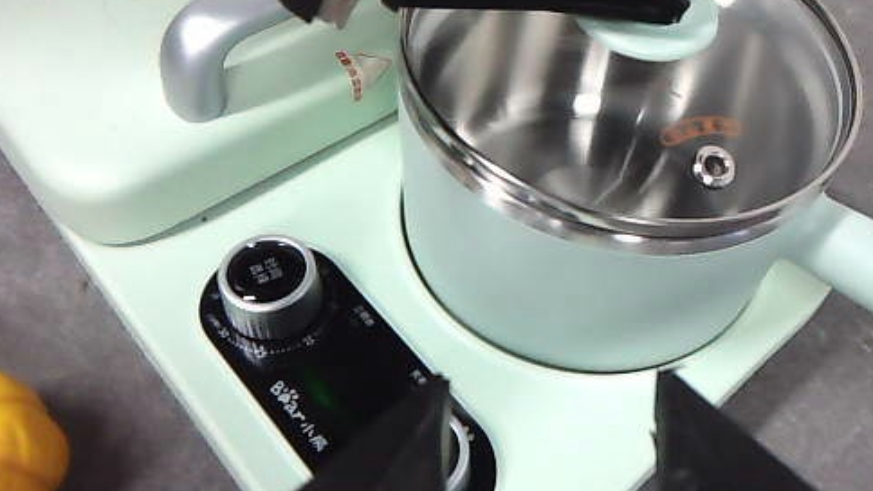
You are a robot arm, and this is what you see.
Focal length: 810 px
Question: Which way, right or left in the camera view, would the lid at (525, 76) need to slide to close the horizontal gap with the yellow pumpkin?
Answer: left

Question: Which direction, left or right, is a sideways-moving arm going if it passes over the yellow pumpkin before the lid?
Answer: right

